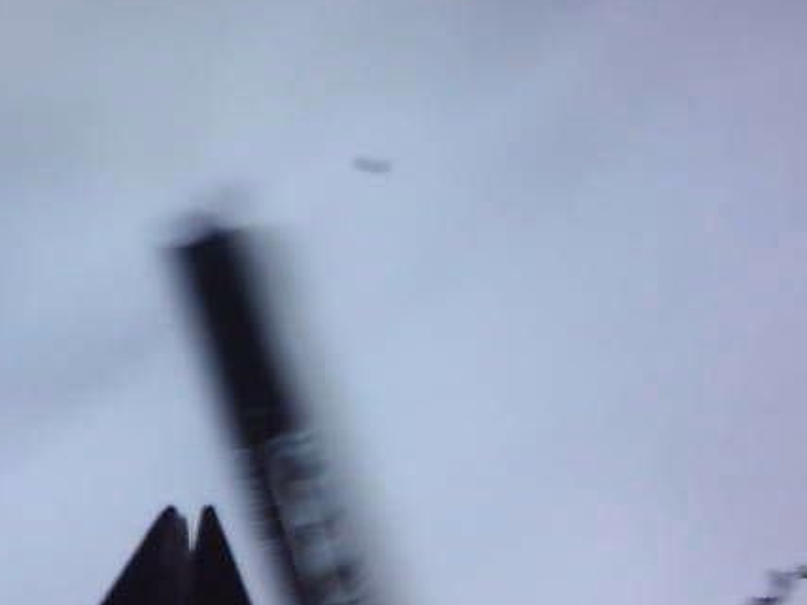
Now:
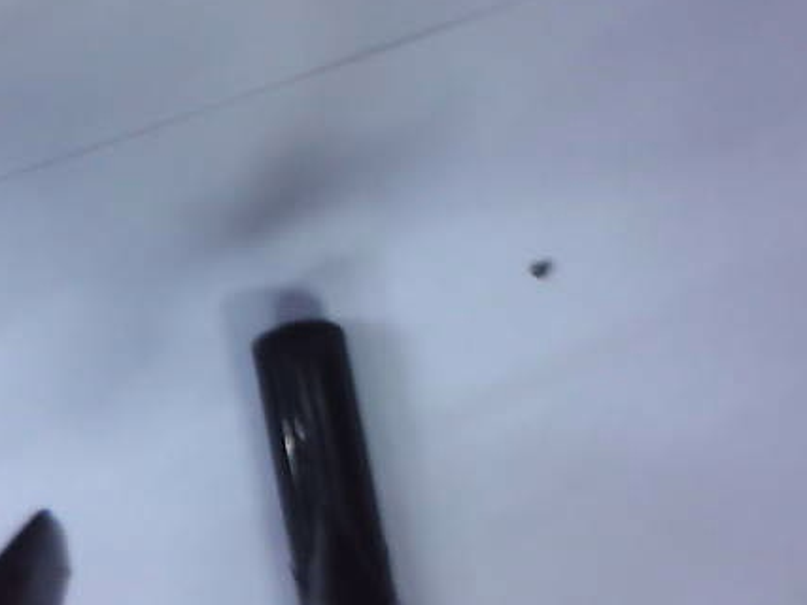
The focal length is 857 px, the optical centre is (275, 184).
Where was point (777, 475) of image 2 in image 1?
[596, 292]
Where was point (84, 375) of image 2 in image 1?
[75, 298]
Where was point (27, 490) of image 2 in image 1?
[46, 395]
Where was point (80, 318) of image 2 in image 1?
[67, 256]
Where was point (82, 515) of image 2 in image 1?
[88, 409]
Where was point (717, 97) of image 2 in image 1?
[468, 24]
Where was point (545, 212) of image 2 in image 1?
[372, 124]
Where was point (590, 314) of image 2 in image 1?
[422, 191]
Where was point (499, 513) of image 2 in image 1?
[394, 357]
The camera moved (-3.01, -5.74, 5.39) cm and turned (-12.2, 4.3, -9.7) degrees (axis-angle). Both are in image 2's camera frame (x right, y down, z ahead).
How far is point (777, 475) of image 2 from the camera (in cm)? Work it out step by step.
Same point in image 1: (596, 292)
Lens distortion: small
With the camera's turn undone = (596, 292) rotated by (12.2, -4.3, 9.7) degrees = (515, 155)
Disparity in y = 155 - 475 = -320 px
Pixels from centre = 155 - 184 = -29 px
Depth = (focal length * move down - pixels from centre * move ahead) / disparity = (857 * (-5.74) - (-29) * 5.39) / (-320) = (-4919.18 - (-156.31)) / (-320) = -4762.87 / (-320) = 14.9 cm
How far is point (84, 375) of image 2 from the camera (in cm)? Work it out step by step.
Same point in image 1: (75, 298)
Lens distortion: small
With the camera's turn undone = (75, 298) rotated by (12.2, -4.3, 9.7) degrees = (5, 74)
Disparity in y = 74 - 375 = -301 px
Pixels from centre = 74 - 184 = -110 px
Depth = (focal length * move down - pixels from centre * move ahead) / disparity = (857 * (-5.74) - (-110) * 5.39) / (-301) = (-4919.18 - (-592.9)) / (-301) = -4326.28 / (-301) = 14.4 cm
